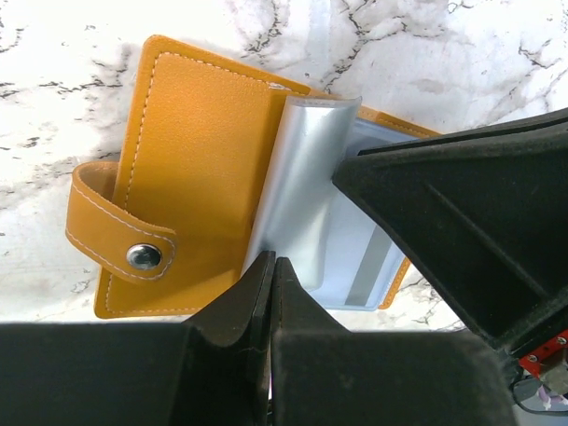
the point at (118, 117) depth from viewpoint	12.5 centimetres.
depth order the point at (345, 226) vs the point at (179, 216) - farther	The point at (345, 226).
front-most of the point at (64, 193), the point at (325, 297)	The point at (64, 193).
the point at (128, 289) depth from viewpoint	13.7 centimetres.
the point at (34, 231) → the point at (118, 117) length	5.2 centimetres.
the point at (325, 297) to the point at (64, 193) dist	12.1 centimetres.
measured depth of the point at (34, 231)	13.2 centimetres.
